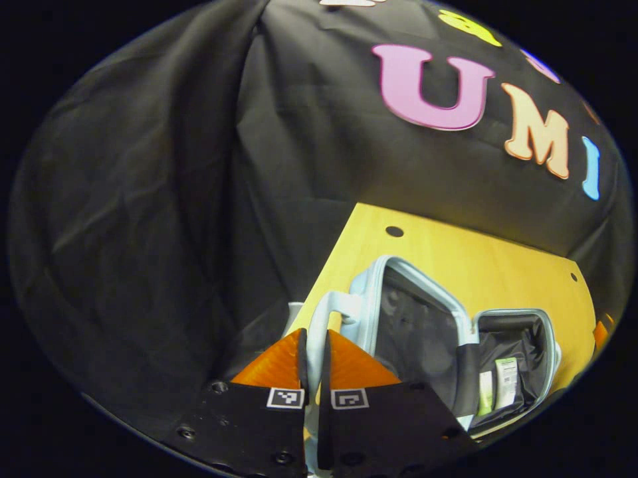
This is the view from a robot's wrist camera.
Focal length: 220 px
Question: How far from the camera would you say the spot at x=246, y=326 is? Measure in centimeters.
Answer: ~80.7 centimeters.

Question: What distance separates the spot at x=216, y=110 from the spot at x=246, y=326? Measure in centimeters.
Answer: ~89.8 centimeters.

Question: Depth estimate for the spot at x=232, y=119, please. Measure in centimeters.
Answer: ~46.9 centimeters.

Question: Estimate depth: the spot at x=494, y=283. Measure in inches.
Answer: ~15.7 inches.

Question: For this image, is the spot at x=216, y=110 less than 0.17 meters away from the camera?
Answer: No.

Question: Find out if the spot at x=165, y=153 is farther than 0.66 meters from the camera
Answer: No.

